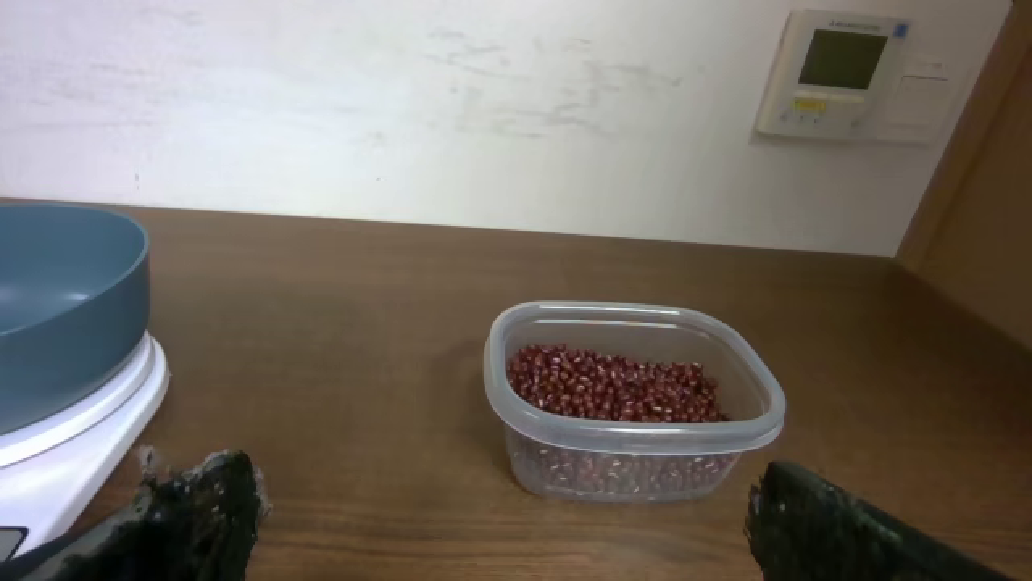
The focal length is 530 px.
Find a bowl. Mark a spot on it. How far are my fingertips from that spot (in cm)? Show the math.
Where the fingertips would meet: pixel (510, 482), depth ~ 9.5 cm
Bowl: pixel (600, 460), depth ~ 26.8 cm
Ahead = object depth - fingertip depth = 26.8 - 9.5 = 17.3 cm
Right of the fingertips ~ 4.6 cm
Down from the fingertips ~ 5.3 cm
Straight-line distance = sqrt(ahead**2 + right**2 + down**2) = sqrt(17.3**2 + 4.6**2 + 5.3**2) = 18.7 cm
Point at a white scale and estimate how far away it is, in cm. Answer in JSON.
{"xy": [62, 454], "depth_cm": 26.3}
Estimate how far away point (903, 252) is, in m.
0.676
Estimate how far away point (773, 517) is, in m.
0.090
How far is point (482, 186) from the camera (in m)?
0.606
